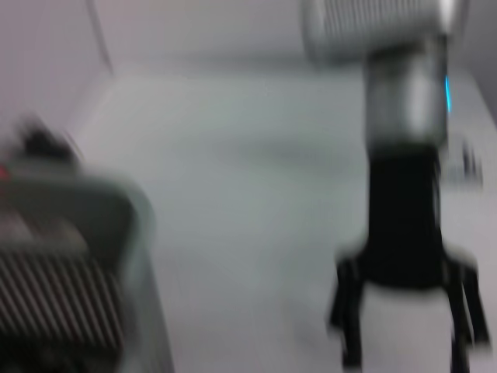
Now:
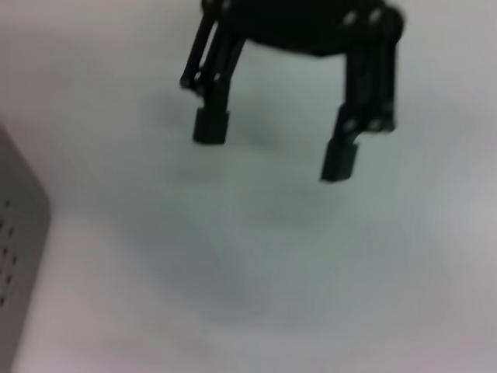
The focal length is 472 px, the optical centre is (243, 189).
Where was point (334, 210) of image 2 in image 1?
out of view
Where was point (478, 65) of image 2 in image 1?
[483, 287]
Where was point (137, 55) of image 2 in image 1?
[233, 282]
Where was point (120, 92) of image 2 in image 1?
[223, 309]
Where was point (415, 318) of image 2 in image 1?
out of view
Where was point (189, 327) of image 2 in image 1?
out of view
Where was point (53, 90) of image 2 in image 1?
[176, 309]
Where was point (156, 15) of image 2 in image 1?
[244, 253]
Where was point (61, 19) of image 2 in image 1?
[179, 257]
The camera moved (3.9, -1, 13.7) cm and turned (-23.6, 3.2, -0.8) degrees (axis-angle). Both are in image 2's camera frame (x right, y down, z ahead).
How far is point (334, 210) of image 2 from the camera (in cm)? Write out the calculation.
Match in image 1: out of view, so can't triangulate
Estimated depth ≈ 28.5 cm
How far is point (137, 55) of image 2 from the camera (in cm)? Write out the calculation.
Match in image 1: (233, 282)
Lens distortion: small
Corrected for the turn = (233, 282) rotated by (23.6, -3.2, 0.8) degrees = (206, 84)
Shift in x = 206 - 137 = 69 px
Pixels from centre = 206 - 243 = -37 px
Depth = (focal length * move right - pixels from centre * move ahead) / shift = (472 * 3.9 - (-37) * 13.7) / 69 = (1840.8 - (-506.9)) / 69 = 2347.7 / 69 = 34.0 cm
